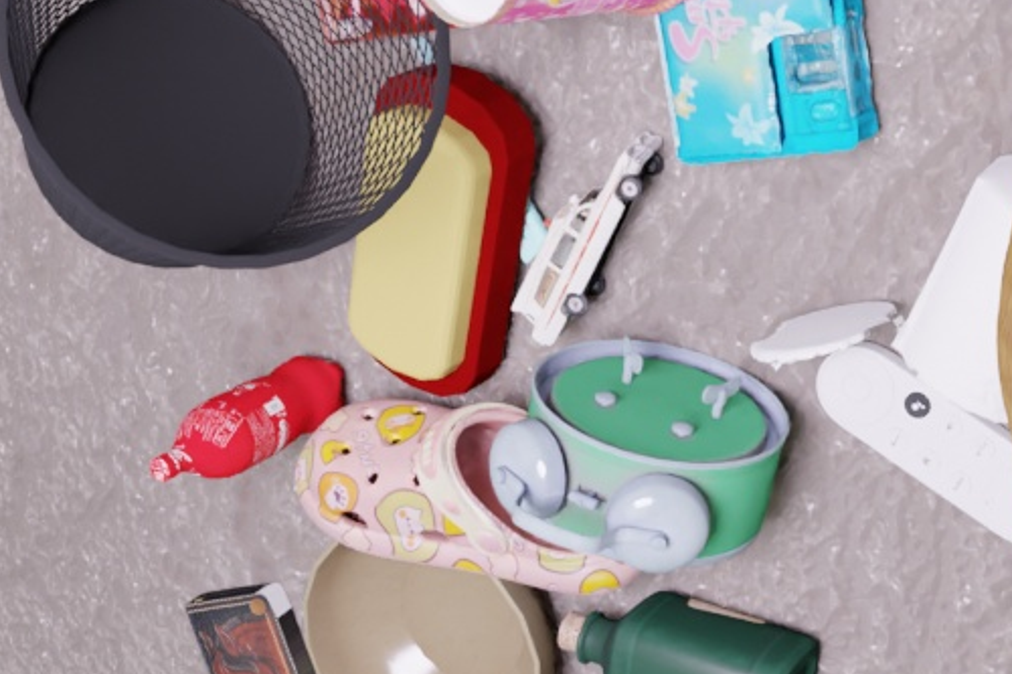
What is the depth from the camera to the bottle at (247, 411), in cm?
97.5
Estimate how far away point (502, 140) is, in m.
0.92
